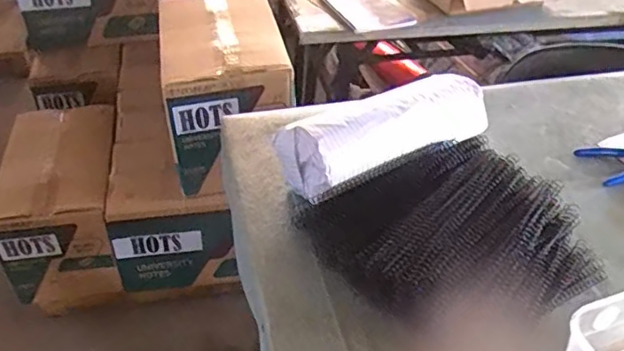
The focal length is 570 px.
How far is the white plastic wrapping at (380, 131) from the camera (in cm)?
69.3
